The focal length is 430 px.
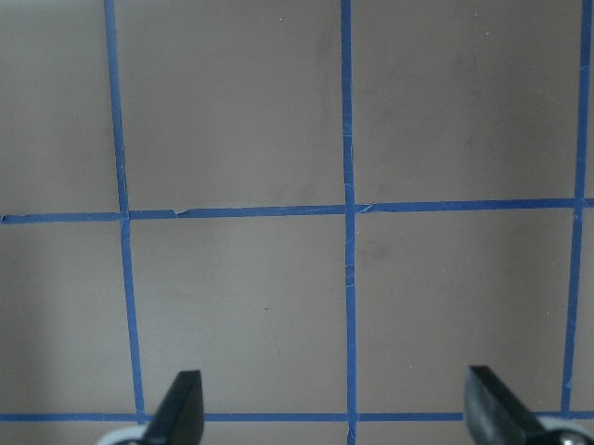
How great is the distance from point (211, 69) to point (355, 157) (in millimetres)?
175

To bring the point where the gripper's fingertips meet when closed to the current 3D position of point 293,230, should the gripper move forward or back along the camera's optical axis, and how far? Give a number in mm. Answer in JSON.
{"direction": "forward", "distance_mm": 306}

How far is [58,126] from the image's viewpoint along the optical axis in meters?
0.46

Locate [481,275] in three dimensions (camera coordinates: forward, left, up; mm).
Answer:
(463, -195, -57)

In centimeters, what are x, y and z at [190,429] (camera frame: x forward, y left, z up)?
(12.9, 3.2, -6.2)

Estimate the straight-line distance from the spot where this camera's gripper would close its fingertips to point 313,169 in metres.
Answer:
0.32

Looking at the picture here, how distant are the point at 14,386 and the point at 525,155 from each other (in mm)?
632

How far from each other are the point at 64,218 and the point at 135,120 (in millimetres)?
136

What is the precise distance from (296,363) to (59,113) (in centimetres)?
37.6

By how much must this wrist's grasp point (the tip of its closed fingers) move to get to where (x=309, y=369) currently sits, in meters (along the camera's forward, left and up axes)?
(0.327, 0.000, -0.108)

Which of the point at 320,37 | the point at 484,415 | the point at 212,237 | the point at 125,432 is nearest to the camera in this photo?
the point at 484,415

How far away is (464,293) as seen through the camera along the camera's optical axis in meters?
0.47

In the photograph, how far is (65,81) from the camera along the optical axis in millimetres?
456

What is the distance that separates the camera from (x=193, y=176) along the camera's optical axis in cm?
46.4

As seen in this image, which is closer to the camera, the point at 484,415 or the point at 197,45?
the point at 484,415

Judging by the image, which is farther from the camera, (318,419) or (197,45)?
(318,419)

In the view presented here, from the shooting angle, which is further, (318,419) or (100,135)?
(318,419)

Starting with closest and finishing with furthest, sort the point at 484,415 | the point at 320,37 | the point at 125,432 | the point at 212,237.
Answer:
the point at 484,415, the point at 320,37, the point at 212,237, the point at 125,432

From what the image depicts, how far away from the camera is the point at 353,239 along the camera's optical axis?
464mm

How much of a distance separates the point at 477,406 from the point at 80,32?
49.5 centimetres

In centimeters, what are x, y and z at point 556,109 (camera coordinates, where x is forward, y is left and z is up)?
(43.6, -26.1, 11.4)

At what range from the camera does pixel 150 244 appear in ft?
1.56

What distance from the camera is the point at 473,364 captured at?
47.7 centimetres

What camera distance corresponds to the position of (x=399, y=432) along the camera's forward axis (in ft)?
1.61

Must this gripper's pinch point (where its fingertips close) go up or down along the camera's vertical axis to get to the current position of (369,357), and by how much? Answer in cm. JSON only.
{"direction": "down", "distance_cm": 9.3}

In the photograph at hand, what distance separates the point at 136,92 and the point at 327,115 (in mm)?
202

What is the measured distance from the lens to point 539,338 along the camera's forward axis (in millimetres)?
469
